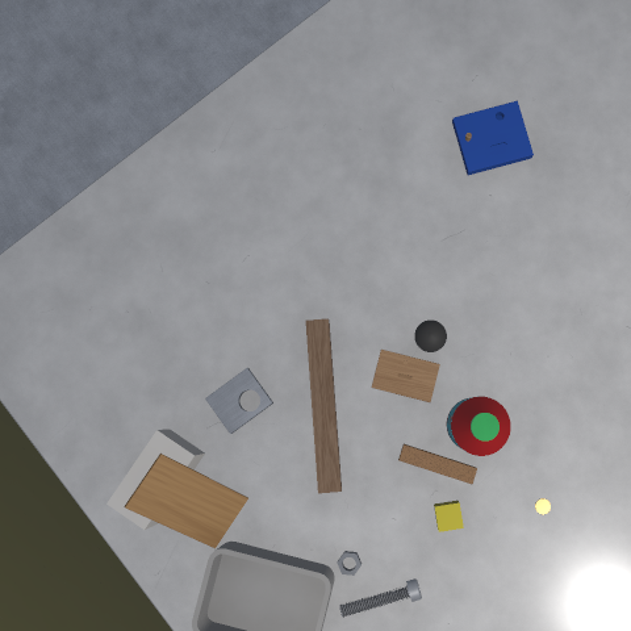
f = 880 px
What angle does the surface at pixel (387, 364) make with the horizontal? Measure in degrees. 0
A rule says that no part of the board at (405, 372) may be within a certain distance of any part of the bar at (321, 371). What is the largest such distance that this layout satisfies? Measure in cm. 4.6
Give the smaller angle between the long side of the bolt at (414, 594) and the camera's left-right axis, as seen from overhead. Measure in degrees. 15
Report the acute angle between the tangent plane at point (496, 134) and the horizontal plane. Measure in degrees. 0
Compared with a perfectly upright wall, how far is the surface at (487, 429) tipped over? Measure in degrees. 90
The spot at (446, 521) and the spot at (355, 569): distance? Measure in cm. 12.5
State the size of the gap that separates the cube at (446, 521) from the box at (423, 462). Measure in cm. 2.5
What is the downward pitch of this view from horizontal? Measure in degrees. 82
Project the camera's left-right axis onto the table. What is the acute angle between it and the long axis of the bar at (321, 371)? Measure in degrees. 86
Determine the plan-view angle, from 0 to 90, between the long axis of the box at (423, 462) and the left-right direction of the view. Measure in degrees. 18
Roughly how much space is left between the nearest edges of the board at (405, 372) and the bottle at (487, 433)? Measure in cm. 2.6
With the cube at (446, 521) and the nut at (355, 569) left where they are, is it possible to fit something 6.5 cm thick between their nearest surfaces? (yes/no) yes
